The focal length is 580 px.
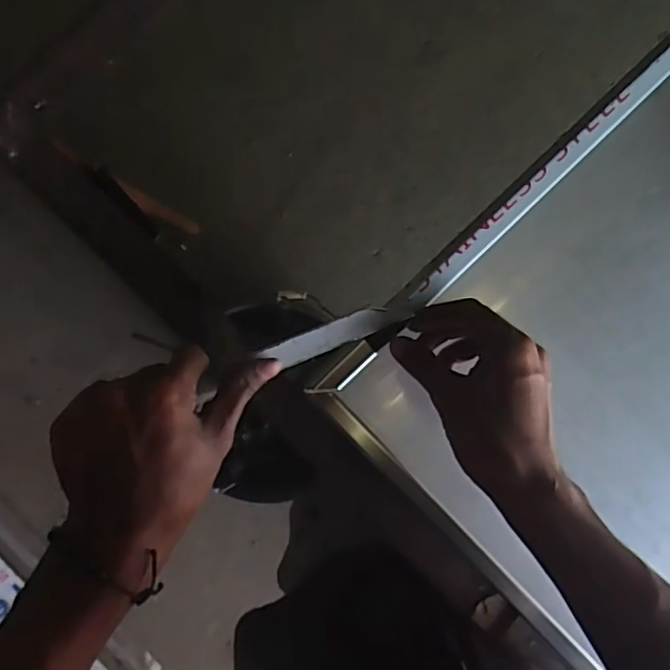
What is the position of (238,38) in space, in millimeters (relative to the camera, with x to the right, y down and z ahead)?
(-187, -576, 1135)

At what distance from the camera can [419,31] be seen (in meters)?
1.152

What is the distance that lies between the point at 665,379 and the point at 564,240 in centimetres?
13.5

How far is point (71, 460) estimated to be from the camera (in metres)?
0.330

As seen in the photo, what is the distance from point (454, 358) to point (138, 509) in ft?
0.760

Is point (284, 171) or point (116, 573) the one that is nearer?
point (116, 573)

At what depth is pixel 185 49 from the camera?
112.7cm

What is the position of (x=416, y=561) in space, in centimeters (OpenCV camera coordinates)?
(7.1, 19.7, 50.9)

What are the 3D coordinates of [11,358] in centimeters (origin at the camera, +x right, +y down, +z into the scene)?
(-73.3, 5.2, 132.4)

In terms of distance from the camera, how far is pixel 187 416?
32.7 cm

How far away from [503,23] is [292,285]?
68.5 centimetres

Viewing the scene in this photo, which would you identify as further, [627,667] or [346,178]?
[346,178]

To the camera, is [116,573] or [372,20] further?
[372,20]

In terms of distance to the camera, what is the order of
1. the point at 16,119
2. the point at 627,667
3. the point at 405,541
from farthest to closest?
the point at 405,541 > the point at 16,119 > the point at 627,667

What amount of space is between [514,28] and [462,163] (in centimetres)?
28.0

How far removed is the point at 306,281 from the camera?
1274 mm

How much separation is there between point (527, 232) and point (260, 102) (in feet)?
2.808

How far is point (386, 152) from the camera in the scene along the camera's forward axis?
3.961ft

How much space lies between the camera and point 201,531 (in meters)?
1.272

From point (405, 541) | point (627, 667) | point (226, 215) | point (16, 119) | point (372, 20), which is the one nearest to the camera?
point (627, 667)

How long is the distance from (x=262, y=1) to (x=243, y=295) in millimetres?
576

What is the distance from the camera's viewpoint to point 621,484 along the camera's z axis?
1.551ft

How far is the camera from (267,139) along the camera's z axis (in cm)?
121.5
